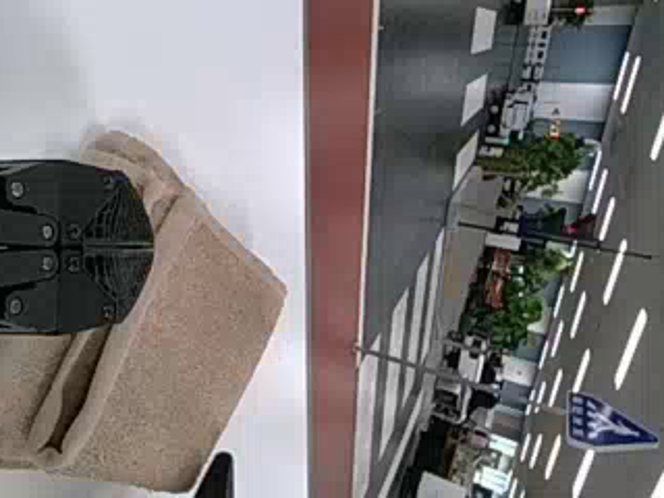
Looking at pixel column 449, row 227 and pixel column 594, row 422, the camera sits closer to pixel column 594, row 422.
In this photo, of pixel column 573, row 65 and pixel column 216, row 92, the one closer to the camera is pixel column 216, row 92.
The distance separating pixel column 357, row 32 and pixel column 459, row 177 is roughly 4.9 meters.
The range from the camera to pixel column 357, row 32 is 2.7 meters.
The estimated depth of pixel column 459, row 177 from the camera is 7.2 meters.
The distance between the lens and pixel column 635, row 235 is 7.5 meters.
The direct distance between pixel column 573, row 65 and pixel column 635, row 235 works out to 8.0 meters.
